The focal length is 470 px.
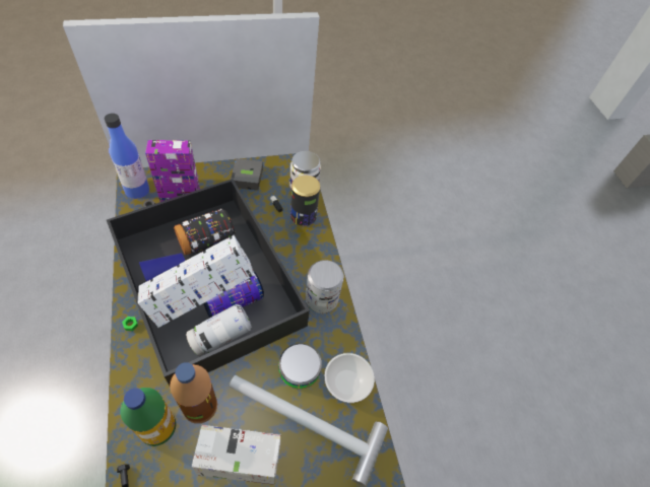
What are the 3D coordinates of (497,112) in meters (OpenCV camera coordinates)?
(0.965, -0.738, 2.616)

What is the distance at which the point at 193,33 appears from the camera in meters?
1.026

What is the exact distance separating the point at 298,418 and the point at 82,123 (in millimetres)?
2021

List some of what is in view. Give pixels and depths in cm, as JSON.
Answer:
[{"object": "can", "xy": [236, 296], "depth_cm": 96.9}, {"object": "box", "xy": [172, 167], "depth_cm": 105.7}, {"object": "jar", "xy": [204, 231], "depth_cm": 104.3}, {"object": "bowl", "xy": [349, 377], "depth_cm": 95.0}]

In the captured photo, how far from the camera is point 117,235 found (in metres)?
1.082

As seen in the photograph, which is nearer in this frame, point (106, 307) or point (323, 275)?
point (323, 275)

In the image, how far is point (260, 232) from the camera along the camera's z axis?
3.471 feet

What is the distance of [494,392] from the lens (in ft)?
5.506

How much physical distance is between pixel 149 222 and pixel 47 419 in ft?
2.857

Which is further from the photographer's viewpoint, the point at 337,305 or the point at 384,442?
the point at 337,305

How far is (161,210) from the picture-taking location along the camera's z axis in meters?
1.091

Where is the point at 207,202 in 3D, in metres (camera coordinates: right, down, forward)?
(-0.289, -0.101, 1.149)

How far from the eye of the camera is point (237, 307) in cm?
92.9

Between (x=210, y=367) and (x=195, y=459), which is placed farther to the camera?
(x=210, y=367)

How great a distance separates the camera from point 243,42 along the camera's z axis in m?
1.067

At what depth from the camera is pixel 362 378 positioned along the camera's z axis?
3.107 ft

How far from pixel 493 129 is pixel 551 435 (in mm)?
1583

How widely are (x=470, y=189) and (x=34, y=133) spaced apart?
2099 millimetres
